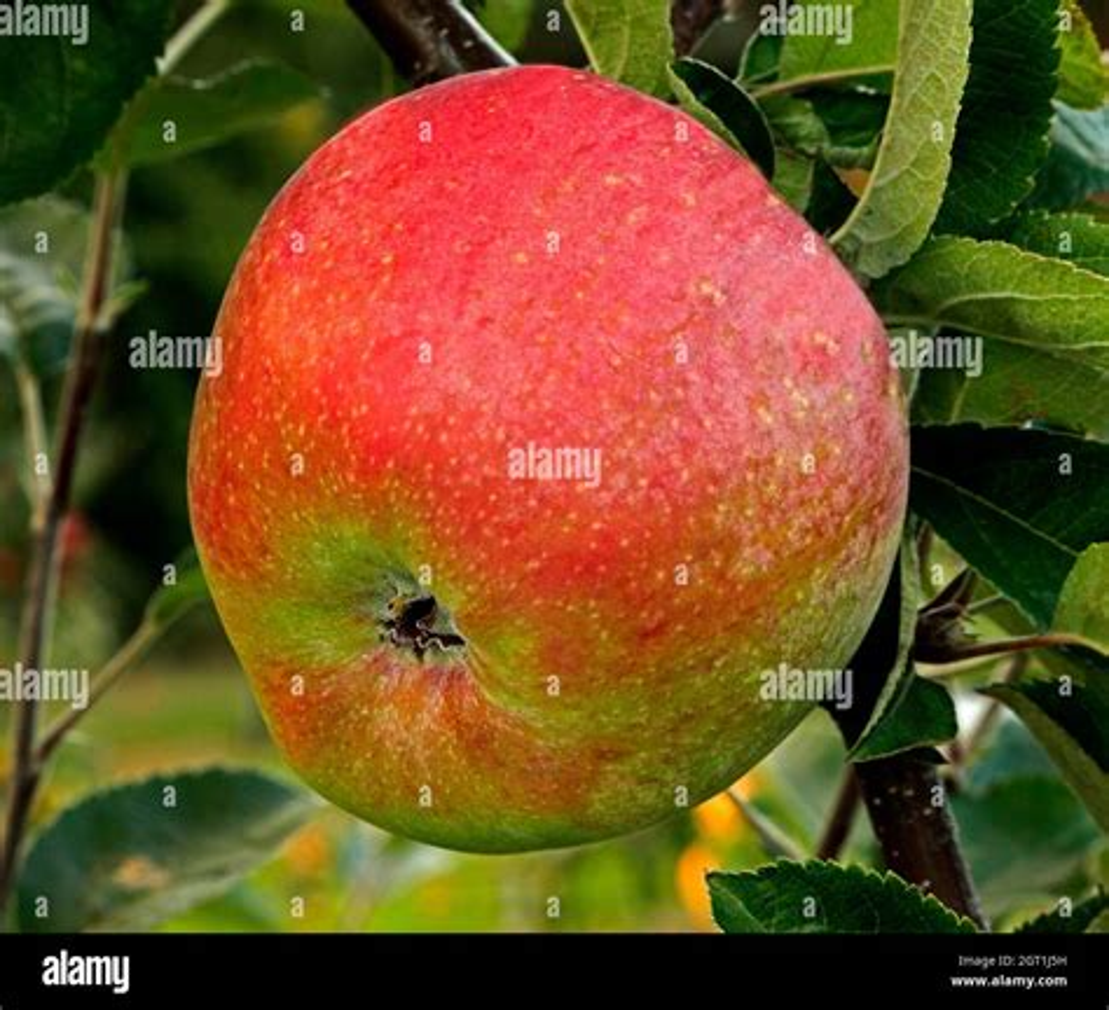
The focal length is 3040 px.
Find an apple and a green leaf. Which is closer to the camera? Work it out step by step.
Apple: at (541, 466), depth ≈ 29.9 cm
Green leaf: at (155, 849), depth ≈ 49.1 cm
Compare the depths: 29.9 < 49.1
Closer to the camera: apple
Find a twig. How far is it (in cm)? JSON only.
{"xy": [918, 828], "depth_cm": 35.5}
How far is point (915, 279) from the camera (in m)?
0.334
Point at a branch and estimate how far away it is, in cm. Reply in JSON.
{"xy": [1000, 648], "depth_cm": 35.0}
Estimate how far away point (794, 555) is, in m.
0.307
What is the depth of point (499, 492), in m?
0.298
